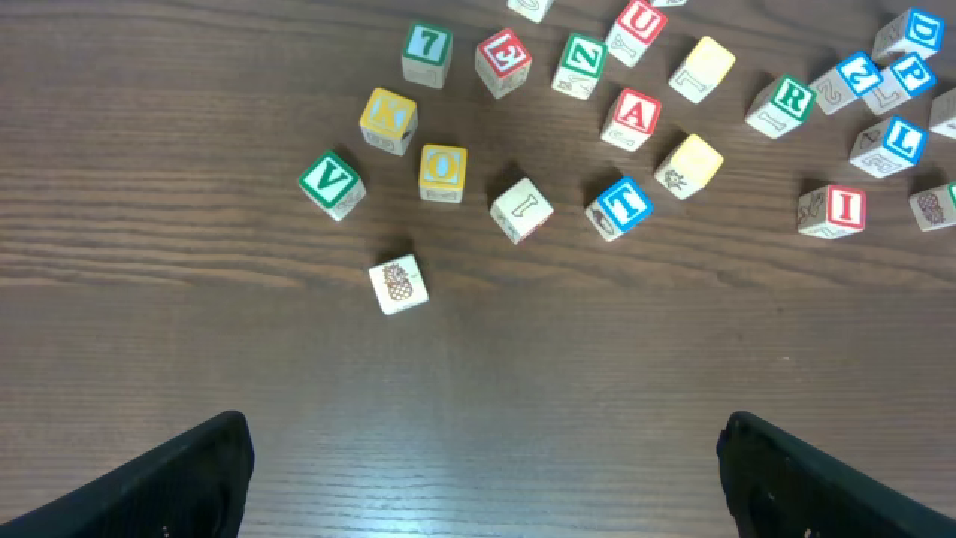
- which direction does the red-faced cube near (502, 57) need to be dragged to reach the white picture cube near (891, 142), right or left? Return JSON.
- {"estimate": "right"}
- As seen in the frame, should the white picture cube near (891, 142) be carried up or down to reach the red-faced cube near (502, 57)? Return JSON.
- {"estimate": "up"}
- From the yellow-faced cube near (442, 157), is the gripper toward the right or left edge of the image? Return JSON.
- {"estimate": "right"}
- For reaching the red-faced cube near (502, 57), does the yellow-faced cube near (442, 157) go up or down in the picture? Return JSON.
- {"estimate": "up"}
